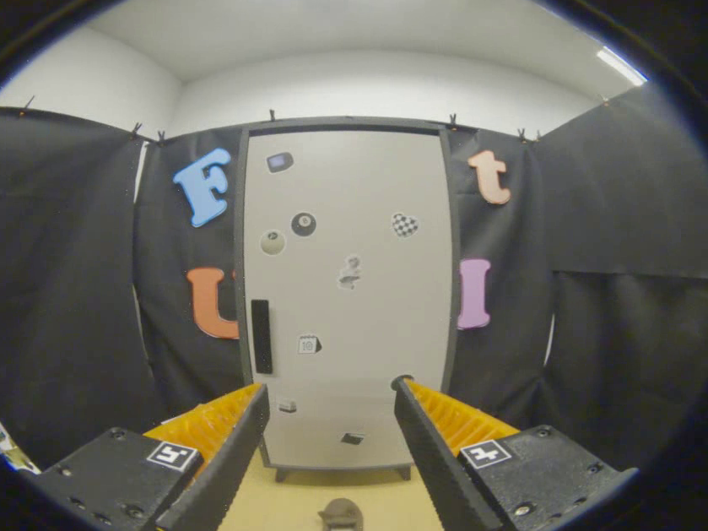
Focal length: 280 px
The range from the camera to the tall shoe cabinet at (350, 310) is 43.7 cm.
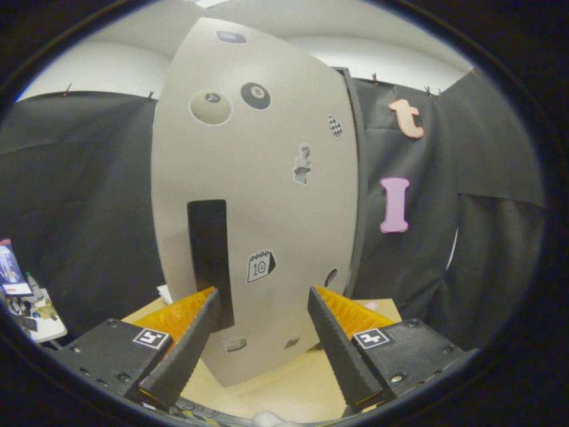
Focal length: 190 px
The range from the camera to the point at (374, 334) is 7.2 cm.
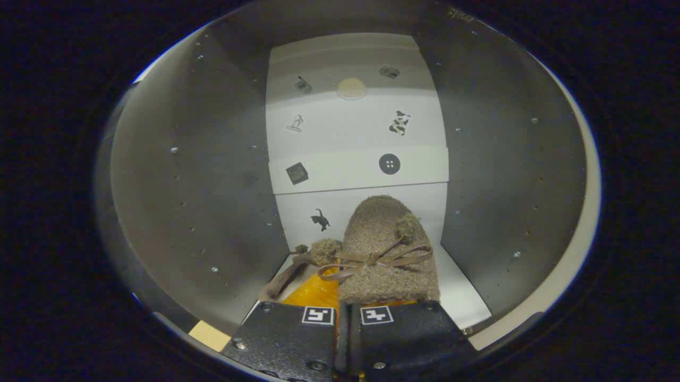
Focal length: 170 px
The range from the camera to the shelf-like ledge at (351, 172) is 30.9 cm.
